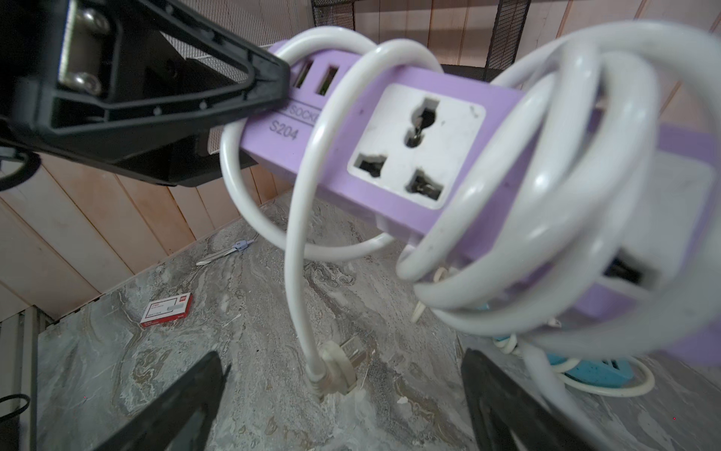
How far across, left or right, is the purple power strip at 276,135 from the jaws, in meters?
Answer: 0.028 to the left
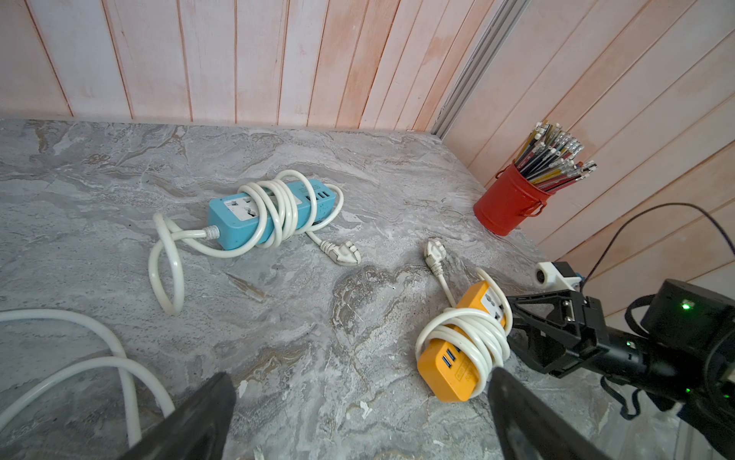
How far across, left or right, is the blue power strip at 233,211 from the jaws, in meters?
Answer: 0.129 to the left
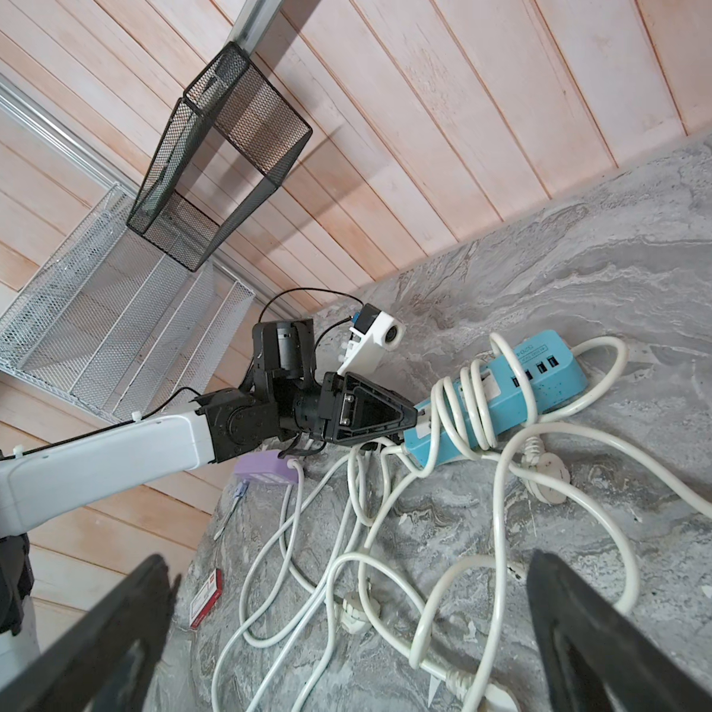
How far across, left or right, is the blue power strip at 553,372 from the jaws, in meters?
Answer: 0.161 to the right
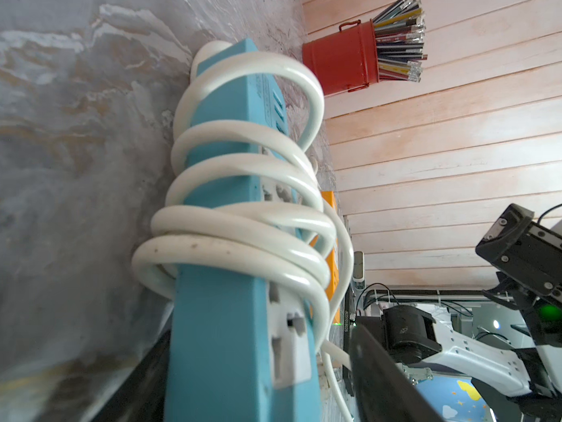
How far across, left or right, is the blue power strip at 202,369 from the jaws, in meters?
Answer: 0.016 to the left
